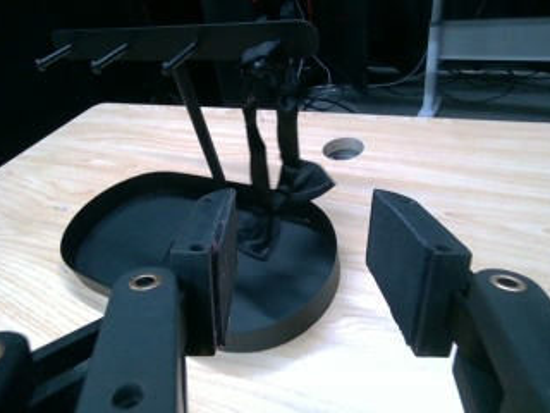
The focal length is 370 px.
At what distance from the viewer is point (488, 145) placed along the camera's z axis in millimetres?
406

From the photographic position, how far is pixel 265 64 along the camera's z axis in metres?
0.23

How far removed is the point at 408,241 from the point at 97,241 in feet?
1.31

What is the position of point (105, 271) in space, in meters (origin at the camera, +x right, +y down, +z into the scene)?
(-0.170, 0.065, 0.373)

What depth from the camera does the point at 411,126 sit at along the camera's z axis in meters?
0.47

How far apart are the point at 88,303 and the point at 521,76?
2.07 meters

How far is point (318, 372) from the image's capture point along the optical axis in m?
0.26

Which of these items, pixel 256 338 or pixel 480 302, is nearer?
pixel 480 302

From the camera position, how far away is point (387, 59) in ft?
6.59

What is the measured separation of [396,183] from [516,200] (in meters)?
0.11

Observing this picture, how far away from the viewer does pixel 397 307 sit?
0.09m

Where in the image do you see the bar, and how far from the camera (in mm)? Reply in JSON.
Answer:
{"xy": [183, 40], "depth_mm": 273}

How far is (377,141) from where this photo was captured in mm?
454

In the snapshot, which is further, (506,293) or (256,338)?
(256,338)

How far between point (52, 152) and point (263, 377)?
1.805 ft

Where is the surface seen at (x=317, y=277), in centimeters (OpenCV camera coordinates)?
(3.6, 6.0, 31.6)

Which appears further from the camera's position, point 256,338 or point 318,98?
point 318,98

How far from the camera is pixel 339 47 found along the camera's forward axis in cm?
176.9

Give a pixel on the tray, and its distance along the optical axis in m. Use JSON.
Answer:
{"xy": [105, 258], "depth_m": 0.386}

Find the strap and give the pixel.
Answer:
[270,129]
